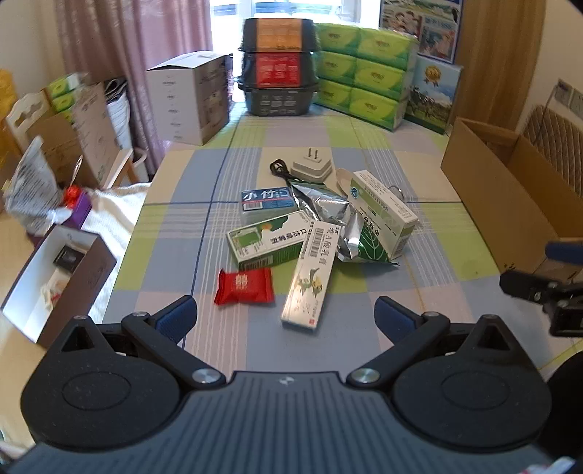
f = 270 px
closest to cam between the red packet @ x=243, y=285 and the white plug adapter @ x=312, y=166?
the red packet
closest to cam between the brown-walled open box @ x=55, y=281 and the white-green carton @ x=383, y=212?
the white-green carton
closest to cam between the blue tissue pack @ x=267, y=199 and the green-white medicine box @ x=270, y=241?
the green-white medicine box
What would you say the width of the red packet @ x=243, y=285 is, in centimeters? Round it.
roughly 4 cm
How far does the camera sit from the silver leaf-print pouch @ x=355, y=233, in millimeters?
roughly 336 mm
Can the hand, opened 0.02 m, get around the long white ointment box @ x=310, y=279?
no
